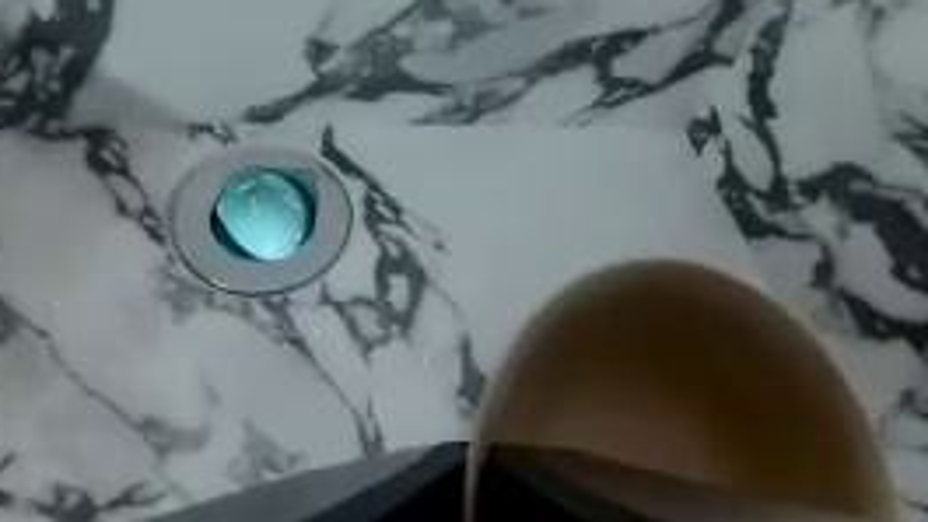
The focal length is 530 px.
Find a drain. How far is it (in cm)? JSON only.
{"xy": [264, 218], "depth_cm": 16.9}
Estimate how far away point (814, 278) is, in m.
0.18
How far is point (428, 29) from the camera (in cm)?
17.4
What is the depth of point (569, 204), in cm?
20.6
